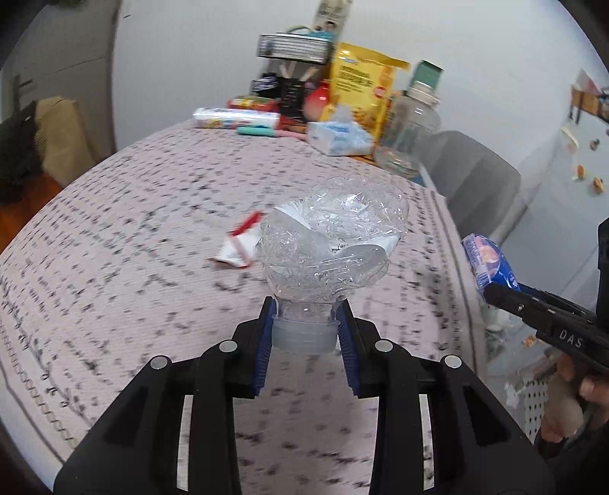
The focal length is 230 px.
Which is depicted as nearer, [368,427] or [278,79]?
[368,427]

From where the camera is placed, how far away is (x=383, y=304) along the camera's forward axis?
8.86 inches

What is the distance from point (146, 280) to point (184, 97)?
3.950ft

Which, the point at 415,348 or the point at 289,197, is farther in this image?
the point at 289,197

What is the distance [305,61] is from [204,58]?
22.33 inches

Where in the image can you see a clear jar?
(411, 133)

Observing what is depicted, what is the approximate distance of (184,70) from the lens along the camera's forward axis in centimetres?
83.7

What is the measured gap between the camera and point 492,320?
720 mm

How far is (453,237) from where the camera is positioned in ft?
1.19

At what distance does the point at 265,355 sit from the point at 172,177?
0.32 metres

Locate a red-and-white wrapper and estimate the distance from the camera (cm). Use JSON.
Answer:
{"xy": [240, 244], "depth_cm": 23.2}

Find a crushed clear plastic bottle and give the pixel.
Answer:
(333, 244)

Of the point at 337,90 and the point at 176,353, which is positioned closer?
the point at 176,353

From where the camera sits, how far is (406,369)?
0.206 feet

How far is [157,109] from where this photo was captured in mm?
1003

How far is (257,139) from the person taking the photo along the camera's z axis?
0.46 metres

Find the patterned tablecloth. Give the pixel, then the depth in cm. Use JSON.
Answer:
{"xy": [114, 248], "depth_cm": 19.4}

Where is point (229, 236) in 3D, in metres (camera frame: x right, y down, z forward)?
(-0.080, -0.008, 0.242)

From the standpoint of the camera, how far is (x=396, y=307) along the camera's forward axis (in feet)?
0.74

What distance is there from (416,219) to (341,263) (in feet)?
1.06

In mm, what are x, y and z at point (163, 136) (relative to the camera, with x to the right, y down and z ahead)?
(-315, -241, 416)

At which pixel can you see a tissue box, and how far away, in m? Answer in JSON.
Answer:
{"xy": [339, 137], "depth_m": 0.445}
